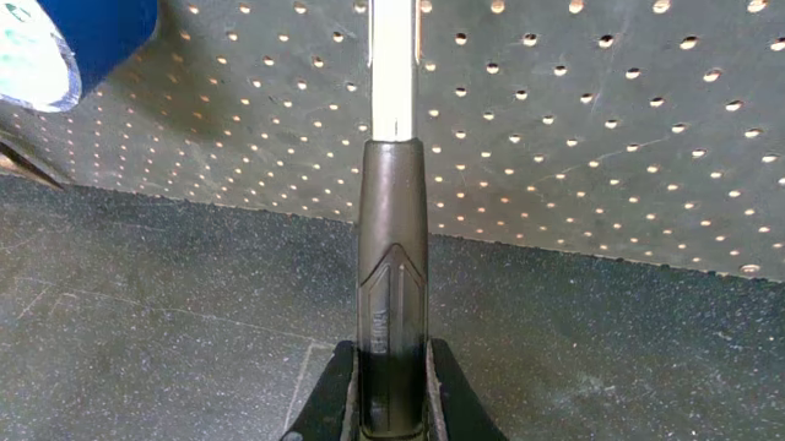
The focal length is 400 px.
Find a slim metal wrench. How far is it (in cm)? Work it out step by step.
Location: (394, 218)
Edge pixels: (360, 219), (426, 220)
Span in pixels = √((426 − 360)² + (220 − 219)²) = 66 px
Actual span ≈ 1.4 cm
Distance = focal length × actual span / span in pixels = 400 × 1.4 / 66 = 8.5 cm
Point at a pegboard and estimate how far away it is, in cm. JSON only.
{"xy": [601, 108], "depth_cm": 16.4}
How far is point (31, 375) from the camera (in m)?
0.296
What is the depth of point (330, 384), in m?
0.078
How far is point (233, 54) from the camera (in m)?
0.191
